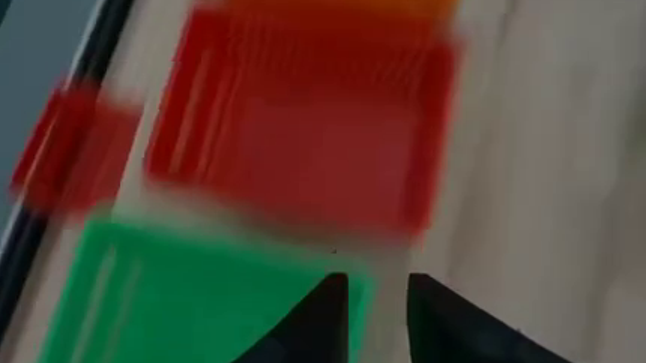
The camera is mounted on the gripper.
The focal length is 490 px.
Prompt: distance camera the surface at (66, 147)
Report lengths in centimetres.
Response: around 47.6 centimetres

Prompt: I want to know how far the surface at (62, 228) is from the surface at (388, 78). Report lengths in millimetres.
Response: around 356 millimetres

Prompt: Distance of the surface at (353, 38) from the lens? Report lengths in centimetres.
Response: around 28.6 centimetres

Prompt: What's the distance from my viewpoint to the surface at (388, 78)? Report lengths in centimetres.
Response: around 30.7 centimetres

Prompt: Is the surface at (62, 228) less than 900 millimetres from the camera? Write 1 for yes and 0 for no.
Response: 1

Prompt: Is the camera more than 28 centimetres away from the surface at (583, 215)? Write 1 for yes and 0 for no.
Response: 1

